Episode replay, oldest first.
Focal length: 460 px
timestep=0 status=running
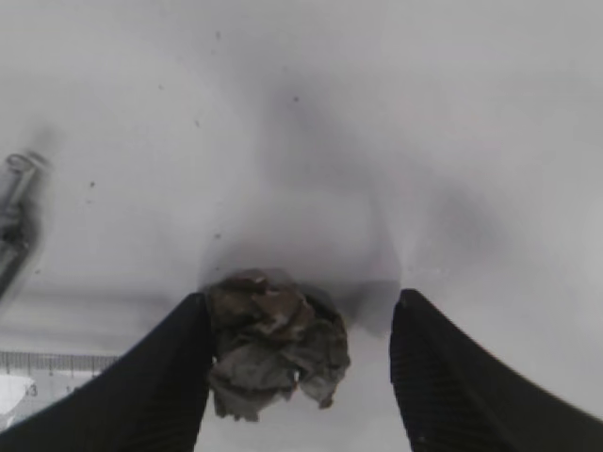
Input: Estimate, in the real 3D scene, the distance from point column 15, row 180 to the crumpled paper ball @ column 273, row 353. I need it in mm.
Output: roughly 70 mm
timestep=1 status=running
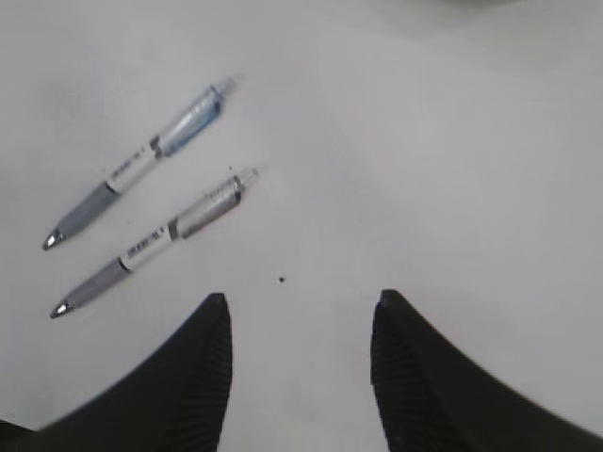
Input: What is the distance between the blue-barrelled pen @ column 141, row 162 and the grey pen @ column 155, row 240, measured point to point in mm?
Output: 46 mm
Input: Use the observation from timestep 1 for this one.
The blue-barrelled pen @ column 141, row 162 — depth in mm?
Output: It's about 271 mm away.
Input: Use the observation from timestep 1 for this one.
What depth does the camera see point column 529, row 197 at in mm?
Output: Point column 529, row 197 sits about 282 mm away.
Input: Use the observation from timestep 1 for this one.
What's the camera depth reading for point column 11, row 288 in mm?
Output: Around 280 mm.
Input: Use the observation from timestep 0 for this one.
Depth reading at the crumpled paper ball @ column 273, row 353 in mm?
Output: That's 107 mm.
